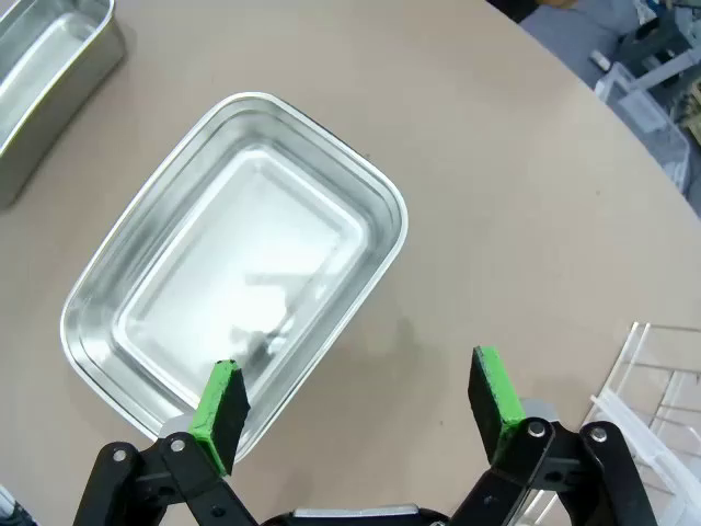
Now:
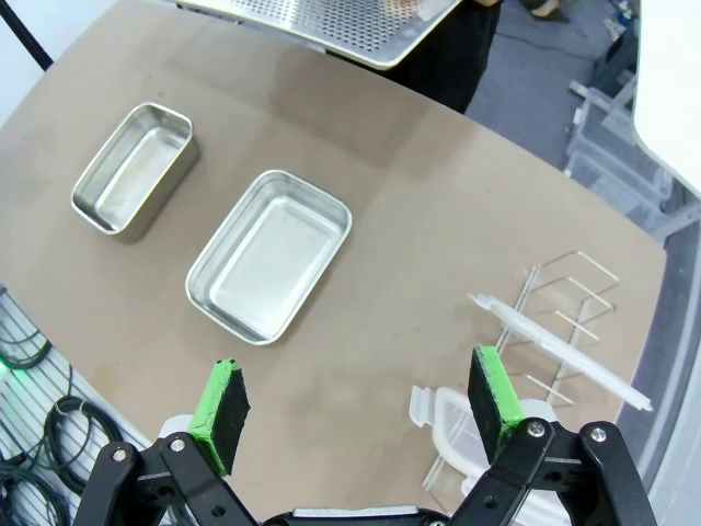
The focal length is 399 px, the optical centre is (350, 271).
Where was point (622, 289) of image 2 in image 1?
out of view
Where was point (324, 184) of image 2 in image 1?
[343, 132]
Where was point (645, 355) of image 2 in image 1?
hidden
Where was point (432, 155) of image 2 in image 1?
[525, 113]
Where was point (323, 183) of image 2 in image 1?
[342, 129]
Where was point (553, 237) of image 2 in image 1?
[660, 275]
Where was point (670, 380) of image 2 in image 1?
hidden
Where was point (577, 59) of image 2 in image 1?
[600, 29]
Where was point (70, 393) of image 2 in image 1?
out of view
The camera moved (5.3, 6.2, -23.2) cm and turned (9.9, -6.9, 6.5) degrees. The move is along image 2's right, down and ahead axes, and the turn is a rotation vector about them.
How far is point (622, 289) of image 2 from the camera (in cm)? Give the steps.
Match in image 1: out of view, so can't triangulate
Depth by eye ≈ 46.7 cm
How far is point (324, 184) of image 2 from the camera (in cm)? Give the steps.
Match in image 1: (343, 132)
Lens distortion: small
With the camera's turn undone = (343, 132) rotated by (-9.9, 6.9, -6.5) degrees = (379, 204)
Disparity in x = 379 - 324 = 55 px
Pixels from centre = 379 - 350 = 29 px
Depth = (focal length × move right - pixels from centre × move ahead) / disparity = (399 × 5.3 - 29 × (-23.2)) / 55 = (2114.7 - (-672.8)) / 55 = 2787.5 / 55 = 50.7 cm
